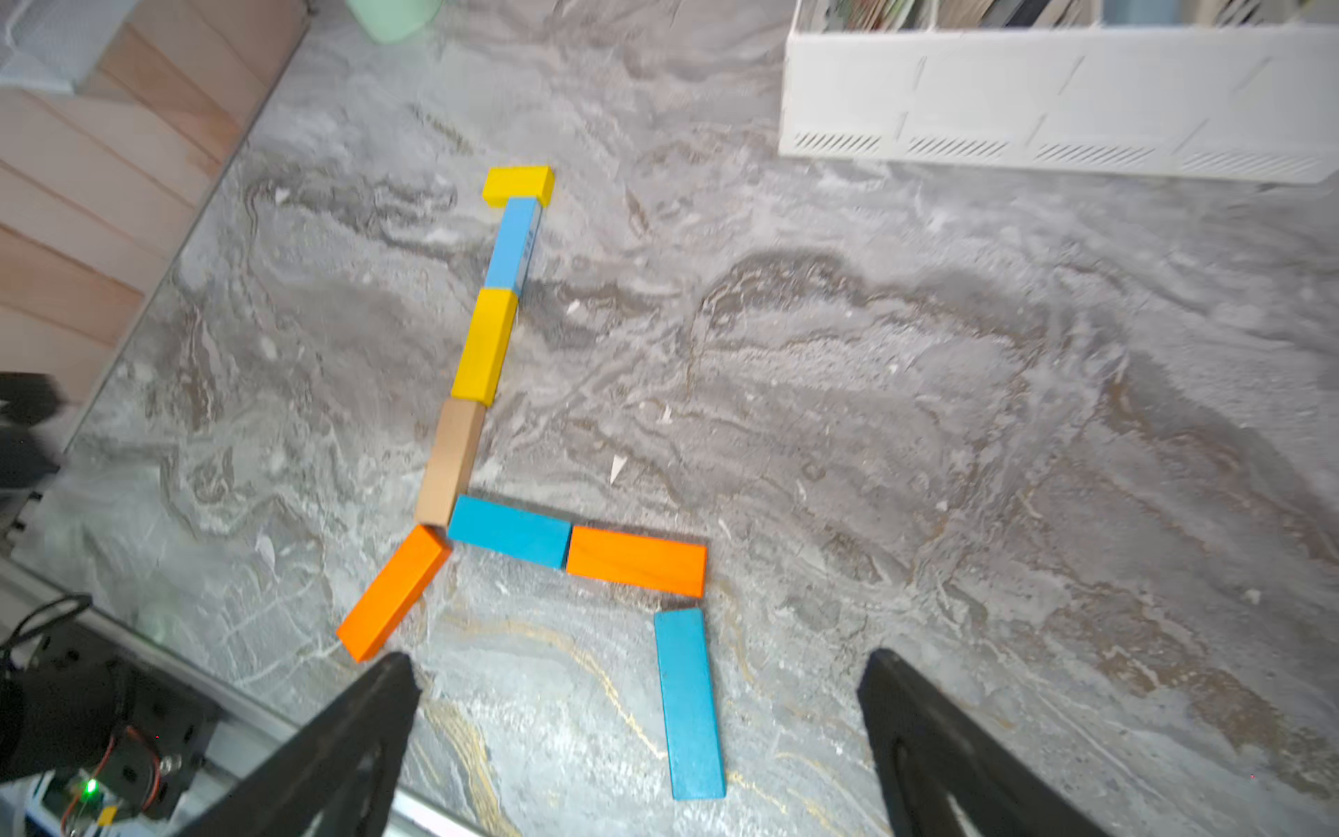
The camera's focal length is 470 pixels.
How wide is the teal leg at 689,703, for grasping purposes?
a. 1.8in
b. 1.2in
b. 1.2in
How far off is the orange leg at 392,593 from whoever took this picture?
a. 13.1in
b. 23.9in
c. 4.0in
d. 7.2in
a. 13.1in
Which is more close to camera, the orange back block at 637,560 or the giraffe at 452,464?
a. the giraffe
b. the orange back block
b. the orange back block
